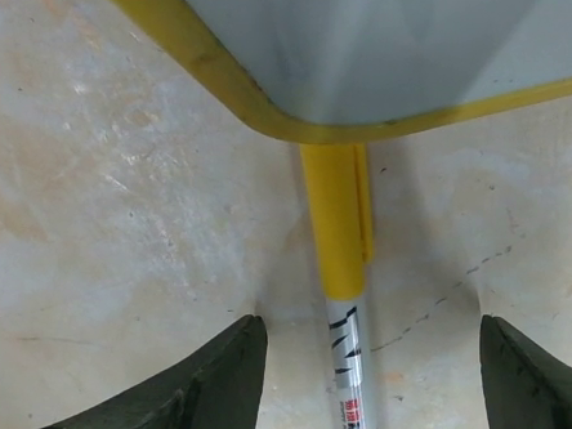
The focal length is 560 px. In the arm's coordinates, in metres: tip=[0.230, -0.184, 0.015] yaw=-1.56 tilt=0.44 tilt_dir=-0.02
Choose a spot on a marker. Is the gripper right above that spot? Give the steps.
Marker: at (351, 401)
Going straight down, the gripper lands at: (371, 331)
Error right in the image ≈ -0.006 m
Error up in the image ≈ -0.021 m
Image right, in the arm's axes = (cos(yaw), sin(yaw)) = (cos(-1.56), sin(-1.56)) = (0.011, -1.000)
Image up, in the arm's axes = (-sin(yaw), cos(yaw)) = (1.000, 0.011)
Move = error right × image right + error up × image up = -0.006 × (0.011, -1.000) + (-0.021) × (1.000, 0.011) = (-0.021, 0.006) m
New position = tip + move = (0.230, -0.184) + (-0.021, 0.006) = (0.209, -0.178) m
Distance to move = √((-0.021)² + 0.006²) = 0.022 m
Lined up (within 0.02 m)? 0.022 ≥ 0.02, so no
